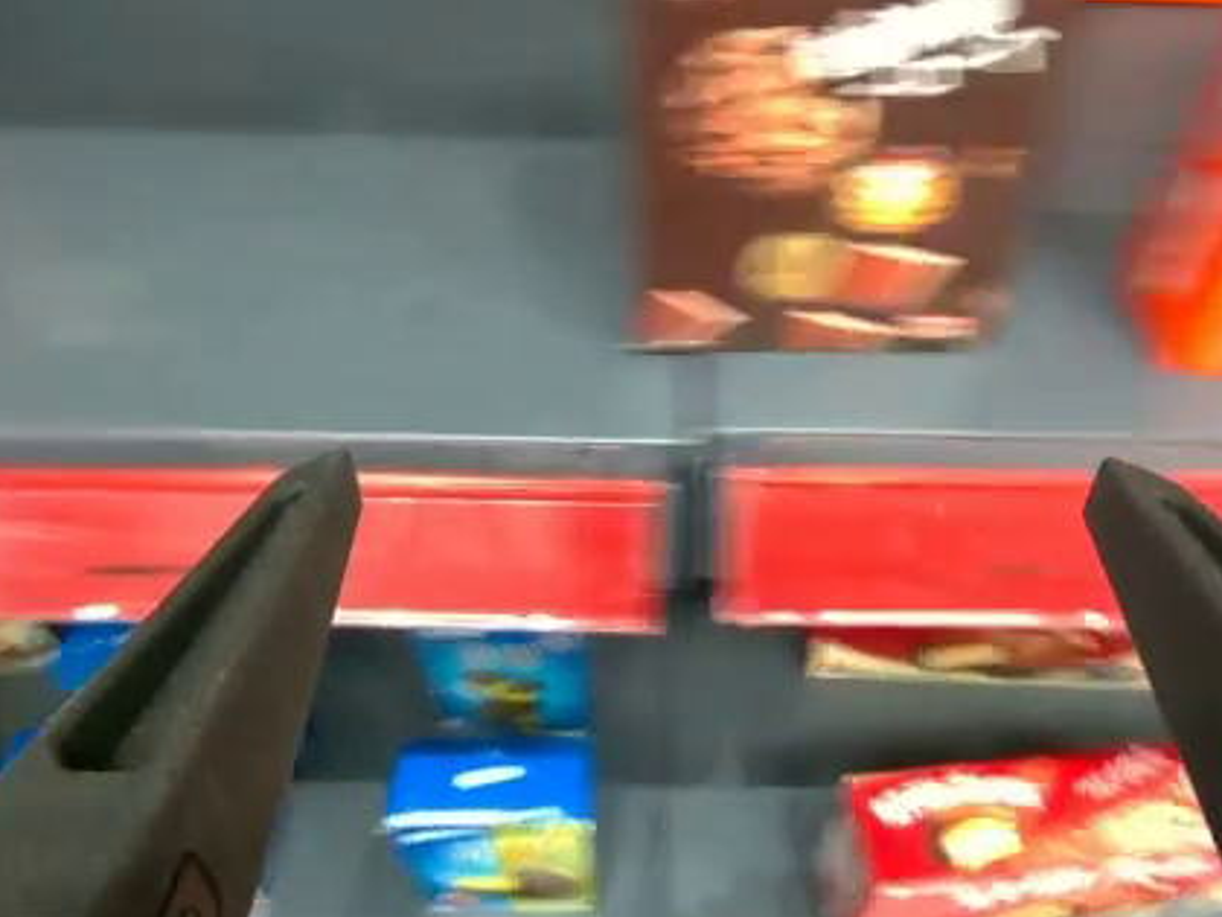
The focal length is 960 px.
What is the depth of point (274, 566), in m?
0.098
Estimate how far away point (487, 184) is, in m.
0.285
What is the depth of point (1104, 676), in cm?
61.6
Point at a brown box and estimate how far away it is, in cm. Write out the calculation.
Position in the image: (836, 103)
Endpoints: (641, 170), (1022, 170)
Size in the image = 1022 − 641 = 381 px
Actual size ≈ 8.1 cm
Distance from the camera = focal length × actual size / size in the image = 960 × 8.1 / 381 = 20.4 cm
